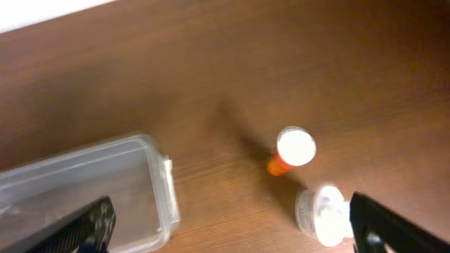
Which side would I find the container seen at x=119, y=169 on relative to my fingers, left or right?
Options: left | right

left

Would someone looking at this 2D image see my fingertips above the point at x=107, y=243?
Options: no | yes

yes

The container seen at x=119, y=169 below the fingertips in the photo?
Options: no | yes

no

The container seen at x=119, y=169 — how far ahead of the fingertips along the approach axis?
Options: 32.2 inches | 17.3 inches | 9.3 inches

9.3 inches

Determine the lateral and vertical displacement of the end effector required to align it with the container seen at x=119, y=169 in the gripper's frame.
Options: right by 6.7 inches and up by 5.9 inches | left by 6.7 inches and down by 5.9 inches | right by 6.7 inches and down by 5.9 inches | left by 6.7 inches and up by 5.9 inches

left by 6.7 inches and down by 5.9 inches

